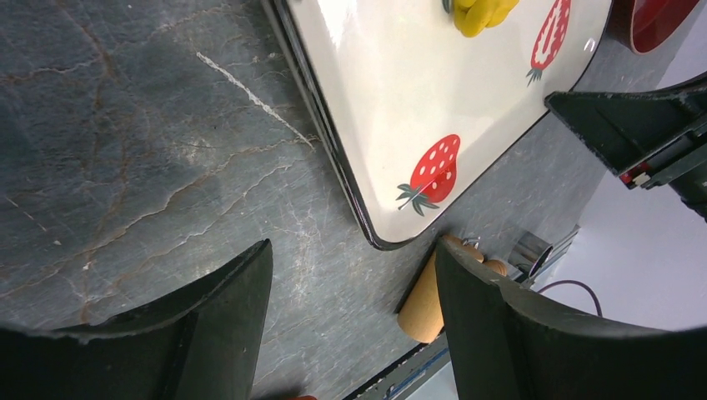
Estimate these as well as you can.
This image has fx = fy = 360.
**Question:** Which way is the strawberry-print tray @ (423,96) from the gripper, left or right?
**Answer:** Right

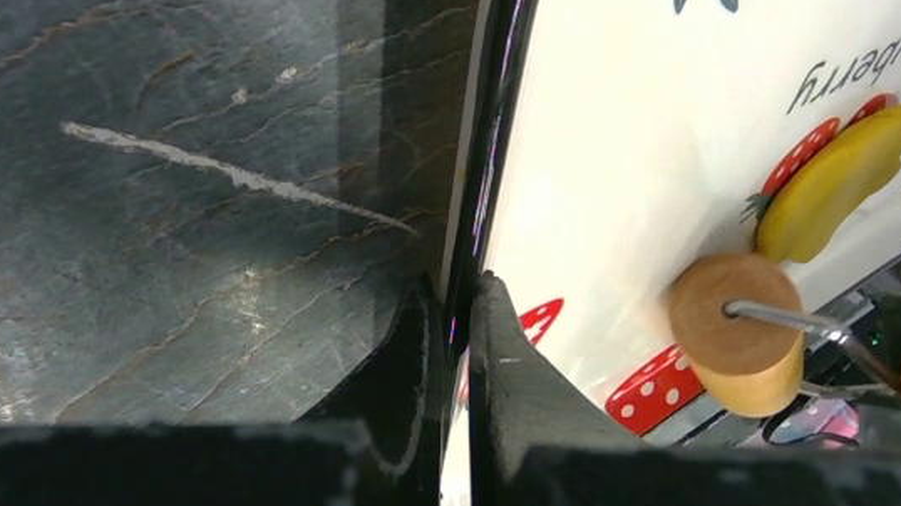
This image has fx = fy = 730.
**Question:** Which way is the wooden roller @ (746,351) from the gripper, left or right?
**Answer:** Right

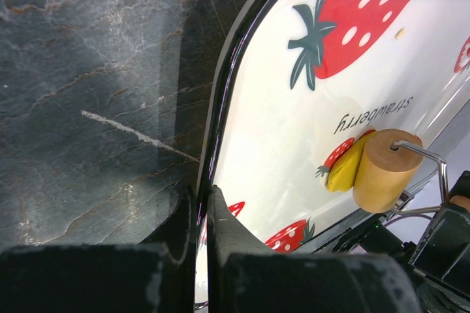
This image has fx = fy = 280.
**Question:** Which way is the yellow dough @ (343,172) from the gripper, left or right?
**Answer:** Right

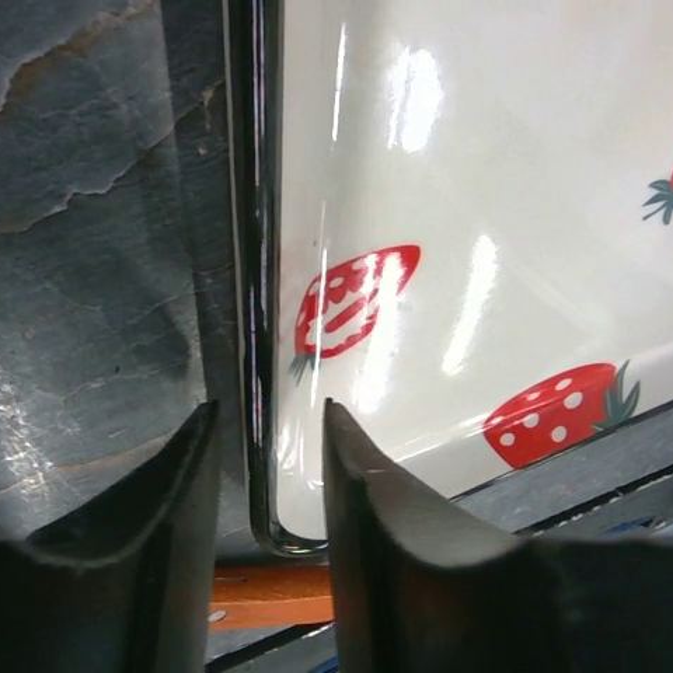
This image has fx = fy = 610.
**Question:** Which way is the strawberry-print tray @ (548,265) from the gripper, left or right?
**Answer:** Right

